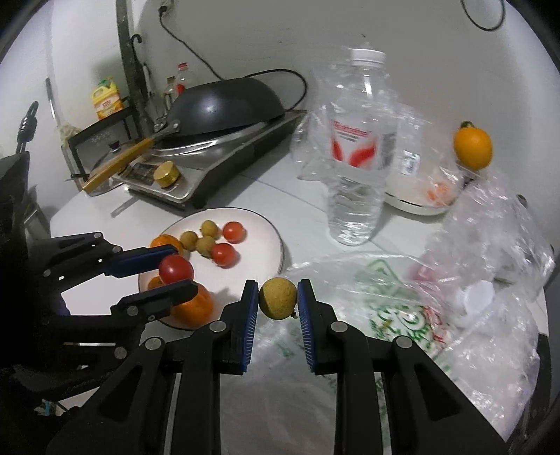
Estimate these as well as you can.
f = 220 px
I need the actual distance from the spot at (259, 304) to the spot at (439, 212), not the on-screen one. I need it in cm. The 3D distance between the spot at (259, 304) and the spot at (439, 212) comes to 29.9 cm.
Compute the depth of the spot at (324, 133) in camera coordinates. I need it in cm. Measured from the camera, the spot at (324, 133) is 28.3 cm away.
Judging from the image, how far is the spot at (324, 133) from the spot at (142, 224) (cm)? The distance separating the spot at (324, 133) and the spot at (142, 224) is roughly 34.4 cm.
